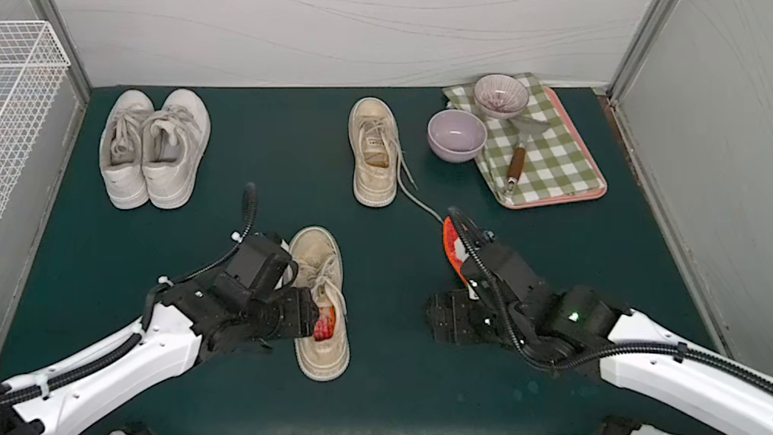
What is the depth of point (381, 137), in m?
1.049
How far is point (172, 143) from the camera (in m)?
1.040
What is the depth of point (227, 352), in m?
0.631
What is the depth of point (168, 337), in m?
0.552
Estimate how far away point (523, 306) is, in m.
0.604
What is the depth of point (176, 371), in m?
0.564
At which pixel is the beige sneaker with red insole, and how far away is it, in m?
(372, 122), 1.079 m
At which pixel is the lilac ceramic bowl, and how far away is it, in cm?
(455, 135), 112.5 cm
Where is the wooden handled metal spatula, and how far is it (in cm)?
(527, 130), 113.6 cm
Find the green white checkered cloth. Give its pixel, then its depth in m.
(543, 167), 1.102 m
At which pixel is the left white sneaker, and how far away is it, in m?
(121, 152), 1.040 m
